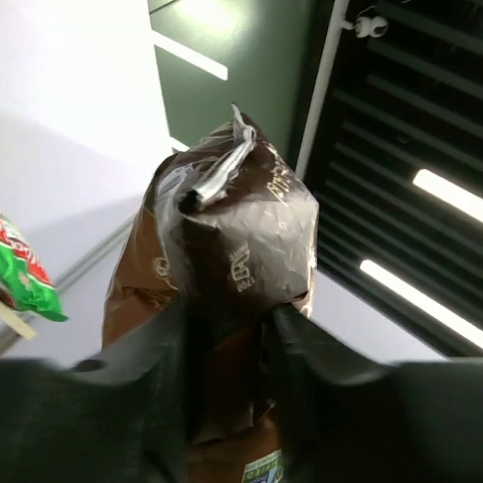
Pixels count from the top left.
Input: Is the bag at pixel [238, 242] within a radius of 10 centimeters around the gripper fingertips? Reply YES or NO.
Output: YES.
